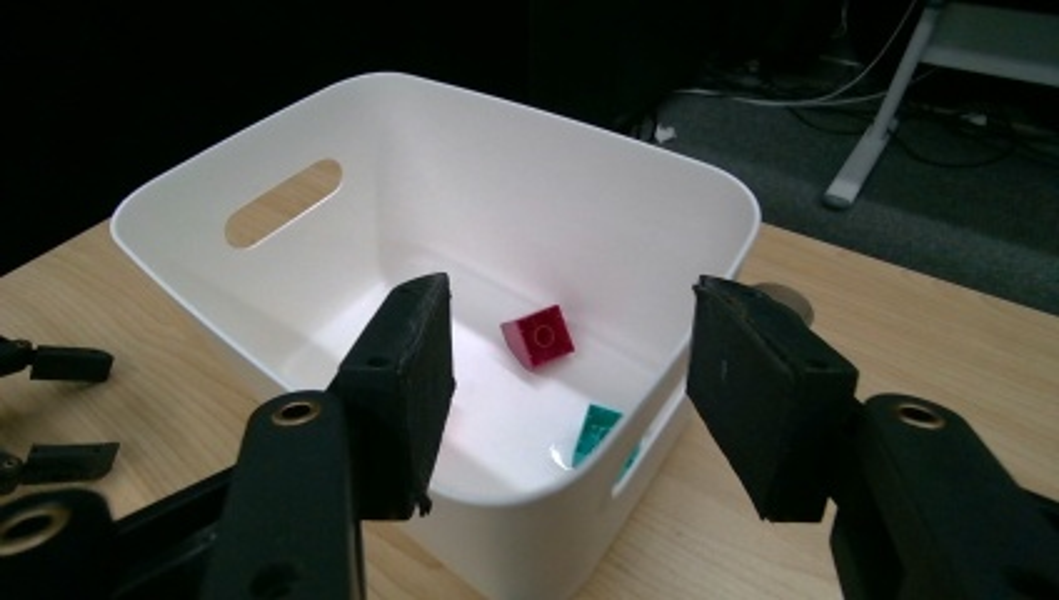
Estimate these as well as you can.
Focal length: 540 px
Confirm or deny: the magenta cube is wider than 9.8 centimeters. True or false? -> False
